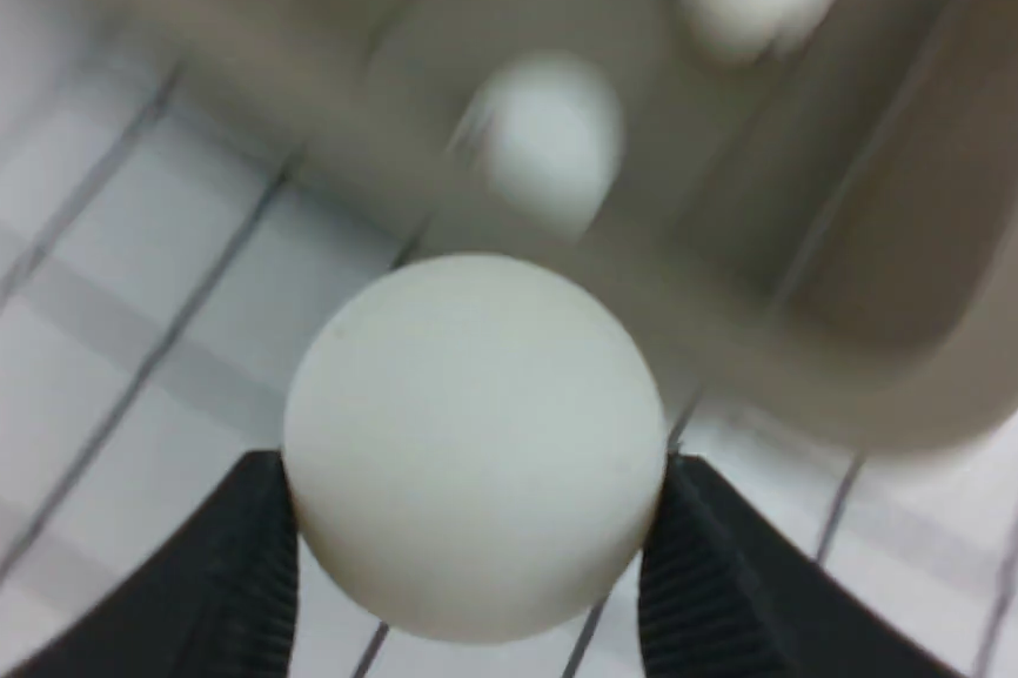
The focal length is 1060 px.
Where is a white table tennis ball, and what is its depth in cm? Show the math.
Position in the image: (471, 452)
Endpoints: (283, 449), (663, 449)
Span in the image = 663 - 283 = 380 px
Real span ≈ 3.9 cm
Depth = focal length * real span / span in the image = 1060 * 3.9 / 380 = 10.9 cm
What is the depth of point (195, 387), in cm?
23.9
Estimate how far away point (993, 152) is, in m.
0.184
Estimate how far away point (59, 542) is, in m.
0.224
